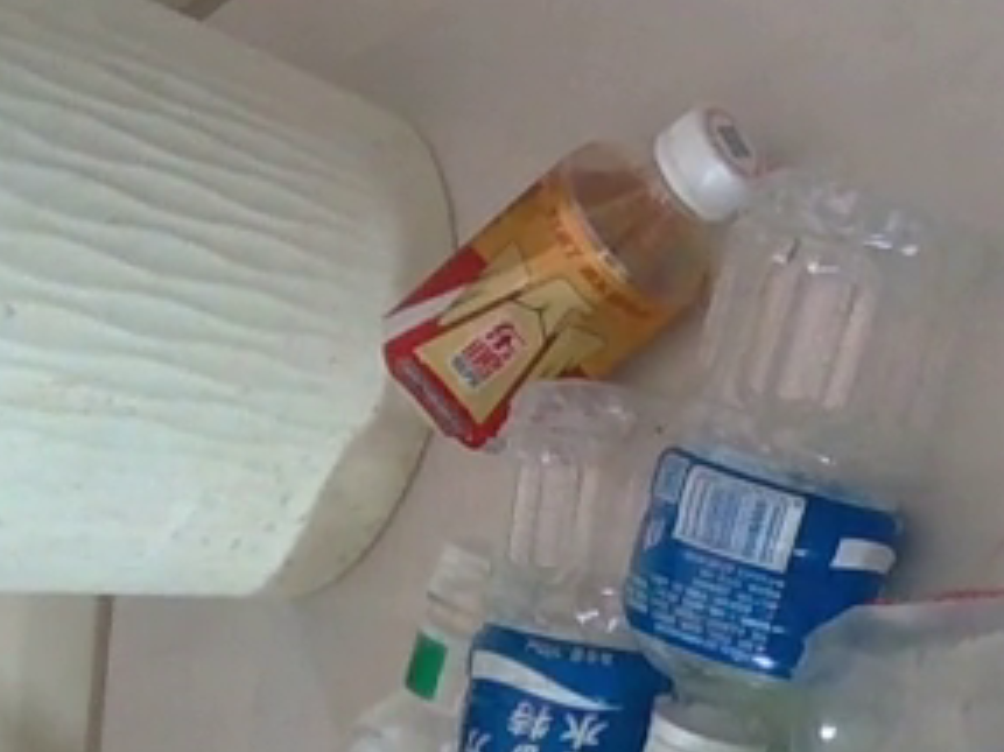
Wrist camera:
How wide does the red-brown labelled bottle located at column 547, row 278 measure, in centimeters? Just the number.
5.8
